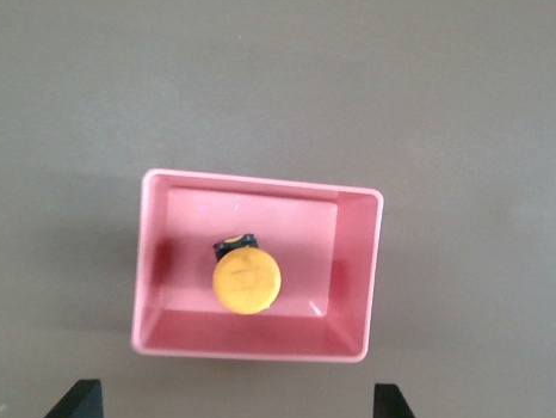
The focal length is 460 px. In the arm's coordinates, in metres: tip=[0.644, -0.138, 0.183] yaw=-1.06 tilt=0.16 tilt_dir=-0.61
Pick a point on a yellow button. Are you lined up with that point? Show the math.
Yellow button: at (247, 275)
Spot straight below the gripper: (221, 295)
Error right in the image ≈ 0.012 m
Error up in the image ≈ 0.027 m
Image right, in the arm's axes = (cos(yaw), sin(yaw)) = (cos(-1.06), sin(-1.06)) = (0.489, -0.872)
Image up, in the arm's axes = (-sin(yaw), cos(yaw)) = (0.872, 0.489)
Move = error right × image right + error up × image up = 0.012 × (0.489, -0.872) + 0.027 × (0.872, 0.489) = (0.029, 0.003) m
Target = tip + move = (0.644, -0.138) + (0.029, 0.003) = (0.673, -0.135) m
Distance to move = √(0.029² + 0.003²) = 0.029 m
Lined up (within 0.02 m)? 0.029 ≥ 0.02, so no
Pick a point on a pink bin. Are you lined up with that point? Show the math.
Pink bin: at (319, 229)
Spot straight below the gripper: (221, 295)
Error right in the image ≈ 0.074 m
Error up in the image ≈ 0.047 m
Image right, in the arm's axes = (cos(yaw), sin(yaw)) = (cos(-1.06), sin(-1.06)) = (0.489, -0.872)
Image up, in the arm's axes = (-sin(yaw), cos(yaw)) = (0.872, 0.489)
Move = error right × image right + error up × image up = 0.074 × (0.489, -0.872) + 0.047 × (0.872, 0.489) = (0.077, -0.042) m
Target = tip + move = (0.644, -0.138) + (0.077, -0.042) = (0.721, -0.180) m
Distance to move = √(0.077² + (-0.042)²) = 0.088 m
Lined up (within 0.02 m)? 0.088 ≥ 0.02, so no
